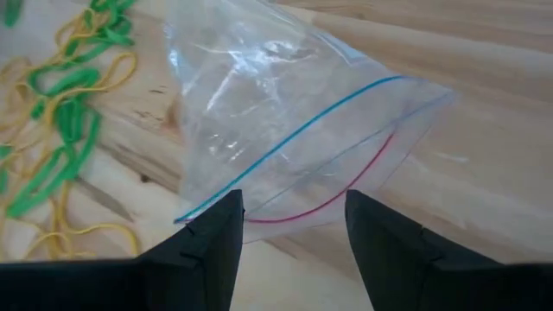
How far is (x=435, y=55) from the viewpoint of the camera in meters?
0.174

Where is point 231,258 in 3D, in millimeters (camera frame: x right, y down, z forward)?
(-12, 28, 75)

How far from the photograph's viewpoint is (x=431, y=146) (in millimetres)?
159

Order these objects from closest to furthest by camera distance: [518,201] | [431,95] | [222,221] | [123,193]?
[222,221] → [518,201] → [431,95] → [123,193]

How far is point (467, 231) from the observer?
0.142 metres

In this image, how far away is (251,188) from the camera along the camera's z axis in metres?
0.182

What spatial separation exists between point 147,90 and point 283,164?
13.9 cm

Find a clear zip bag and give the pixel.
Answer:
(285, 130)

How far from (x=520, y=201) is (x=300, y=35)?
0.167 meters

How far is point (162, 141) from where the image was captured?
0.215 m

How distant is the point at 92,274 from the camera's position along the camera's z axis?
0.035m

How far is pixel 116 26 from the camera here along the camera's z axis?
27.0cm

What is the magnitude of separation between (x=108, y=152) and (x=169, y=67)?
86 mm

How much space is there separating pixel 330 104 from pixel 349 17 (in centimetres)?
6.9

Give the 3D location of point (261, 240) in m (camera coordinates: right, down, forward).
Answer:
(-0.009, 0.052, 0.171)

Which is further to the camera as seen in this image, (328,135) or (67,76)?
(67,76)

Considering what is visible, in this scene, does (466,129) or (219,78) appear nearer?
(466,129)

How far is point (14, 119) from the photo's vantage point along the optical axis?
0.274 m
